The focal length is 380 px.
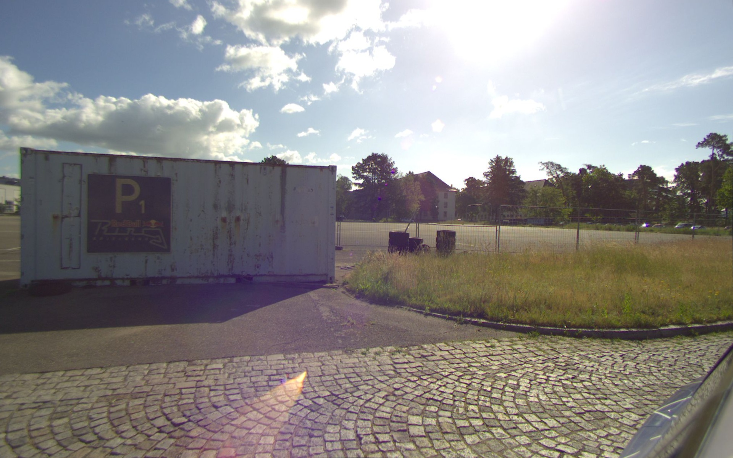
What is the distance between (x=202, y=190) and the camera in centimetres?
800

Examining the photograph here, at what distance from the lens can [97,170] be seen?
743 cm

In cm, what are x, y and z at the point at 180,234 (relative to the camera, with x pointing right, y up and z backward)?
(-379, -19, -792)

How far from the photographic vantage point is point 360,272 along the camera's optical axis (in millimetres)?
8930

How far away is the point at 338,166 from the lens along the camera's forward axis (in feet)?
28.7

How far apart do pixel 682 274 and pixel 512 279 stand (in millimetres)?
4076

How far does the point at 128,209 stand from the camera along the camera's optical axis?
24.9ft

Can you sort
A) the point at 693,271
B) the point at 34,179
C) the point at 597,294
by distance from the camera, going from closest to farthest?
the point at 597,294 → the point at 34,179 → the point at 693,271

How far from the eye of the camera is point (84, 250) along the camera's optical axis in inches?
293

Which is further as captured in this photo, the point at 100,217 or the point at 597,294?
the point at 100,217

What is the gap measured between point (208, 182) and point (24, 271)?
12.0 feet

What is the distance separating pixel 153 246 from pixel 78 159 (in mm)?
2110

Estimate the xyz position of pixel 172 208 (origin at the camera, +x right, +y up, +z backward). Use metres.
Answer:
(-3.91, 0.32, -7.82)

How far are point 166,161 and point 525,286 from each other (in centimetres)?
746

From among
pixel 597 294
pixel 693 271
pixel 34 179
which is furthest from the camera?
pixel 693 271

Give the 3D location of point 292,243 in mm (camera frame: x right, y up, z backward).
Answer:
(-1560, -413, -8524)

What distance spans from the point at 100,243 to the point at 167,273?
1.34 metres

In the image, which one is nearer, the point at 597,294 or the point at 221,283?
the point at 597,294

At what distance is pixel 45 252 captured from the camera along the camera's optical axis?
7.25 m

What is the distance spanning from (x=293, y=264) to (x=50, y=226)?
4700 mm

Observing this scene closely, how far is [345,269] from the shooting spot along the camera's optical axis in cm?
1063

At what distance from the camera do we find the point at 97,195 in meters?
7.43

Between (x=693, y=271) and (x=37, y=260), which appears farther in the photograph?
(x=693, y=271)
